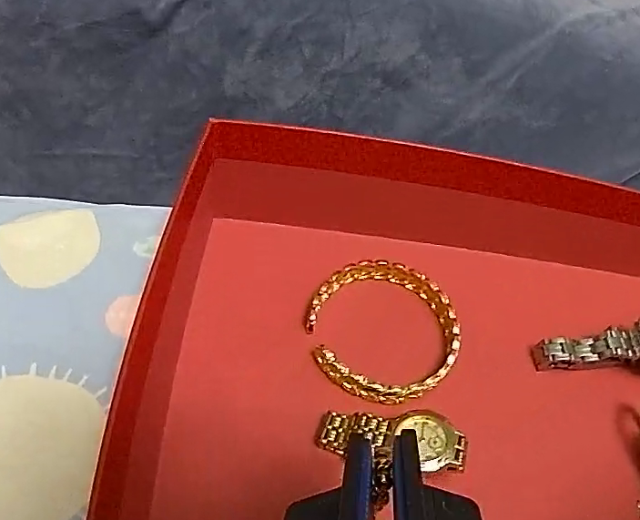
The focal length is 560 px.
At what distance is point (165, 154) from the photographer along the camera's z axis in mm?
670

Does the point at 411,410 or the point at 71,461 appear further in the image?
the point at 411,410

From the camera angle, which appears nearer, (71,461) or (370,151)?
(71,461)

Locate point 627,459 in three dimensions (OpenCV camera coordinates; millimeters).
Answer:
(115, 74, 180)

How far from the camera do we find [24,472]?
15.4cm

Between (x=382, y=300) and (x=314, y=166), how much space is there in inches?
2.31

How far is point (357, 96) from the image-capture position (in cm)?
60.4

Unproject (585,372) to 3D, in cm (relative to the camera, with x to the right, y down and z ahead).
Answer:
(10.7, 4.4, 20.6)

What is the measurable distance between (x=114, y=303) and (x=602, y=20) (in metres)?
0.604

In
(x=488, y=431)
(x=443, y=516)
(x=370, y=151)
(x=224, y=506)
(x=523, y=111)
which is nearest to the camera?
(x=443, y=516)

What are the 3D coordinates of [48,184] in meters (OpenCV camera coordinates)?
(-0.372, -0.108, 0.705)

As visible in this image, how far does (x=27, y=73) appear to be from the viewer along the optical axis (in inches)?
24.14

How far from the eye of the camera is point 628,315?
0.749 ft

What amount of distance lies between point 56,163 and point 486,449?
68.3 cm

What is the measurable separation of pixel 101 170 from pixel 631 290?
2.100ft

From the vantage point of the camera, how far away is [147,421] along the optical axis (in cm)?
15.2

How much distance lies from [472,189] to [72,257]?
0.164 metres

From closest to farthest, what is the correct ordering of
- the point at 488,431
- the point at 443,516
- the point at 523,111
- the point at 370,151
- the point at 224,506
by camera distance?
the point at 443,516 < the point at 224,506 < the point at 488,431 < the point at 370,151 < the point at 523,111

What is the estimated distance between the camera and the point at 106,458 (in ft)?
0.379

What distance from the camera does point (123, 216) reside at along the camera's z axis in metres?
0.234

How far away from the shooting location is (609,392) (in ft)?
0.656

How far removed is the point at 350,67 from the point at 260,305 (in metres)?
0.443

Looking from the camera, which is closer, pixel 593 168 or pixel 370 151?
pixel 370 151
